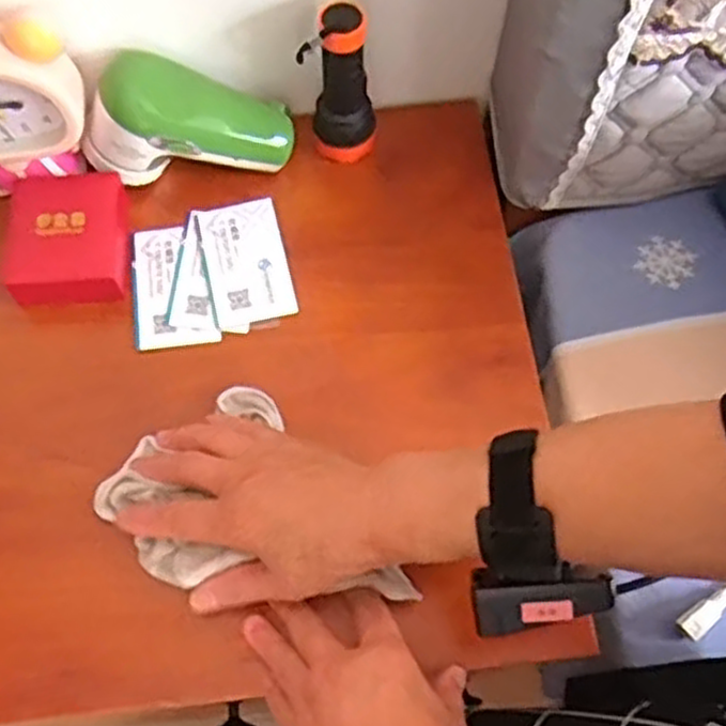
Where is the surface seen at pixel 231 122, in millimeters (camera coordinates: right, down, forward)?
(-85, -155, 534)

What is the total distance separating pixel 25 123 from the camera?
51.6cm

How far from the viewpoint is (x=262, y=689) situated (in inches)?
17.38

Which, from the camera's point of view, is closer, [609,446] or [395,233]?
[609,446]

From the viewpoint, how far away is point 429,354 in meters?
0.520

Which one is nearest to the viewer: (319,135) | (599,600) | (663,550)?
(663,550)

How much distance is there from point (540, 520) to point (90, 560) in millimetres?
260

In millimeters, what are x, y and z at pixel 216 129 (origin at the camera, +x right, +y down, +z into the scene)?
(-93, -148, 528)

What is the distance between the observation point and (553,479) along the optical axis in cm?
36.7

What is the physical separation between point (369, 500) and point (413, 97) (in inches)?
12.24

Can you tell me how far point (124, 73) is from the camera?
0.507 metres

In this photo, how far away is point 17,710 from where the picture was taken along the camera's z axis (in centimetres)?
43.5

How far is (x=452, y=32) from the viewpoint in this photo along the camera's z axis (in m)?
0.547

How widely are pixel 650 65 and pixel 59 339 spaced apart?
15.30 inches

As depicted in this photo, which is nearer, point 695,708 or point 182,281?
point 695,708

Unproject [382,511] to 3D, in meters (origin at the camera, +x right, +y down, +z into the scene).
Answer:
(0.009, 0.072, 0.400)

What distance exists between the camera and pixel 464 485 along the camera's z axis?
0.391 metres

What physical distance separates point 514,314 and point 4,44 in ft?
1.122

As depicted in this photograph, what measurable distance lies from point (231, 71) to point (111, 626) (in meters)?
0.358

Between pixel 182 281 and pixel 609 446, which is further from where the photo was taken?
pixel 182 281

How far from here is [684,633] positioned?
0.481 meters

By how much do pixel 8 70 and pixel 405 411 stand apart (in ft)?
0.990

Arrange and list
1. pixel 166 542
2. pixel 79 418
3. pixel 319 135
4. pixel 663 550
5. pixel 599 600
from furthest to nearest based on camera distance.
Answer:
pixel 319 135, pixel 79 418, pixel 166 542, pixel 599 600, pixel 663 550
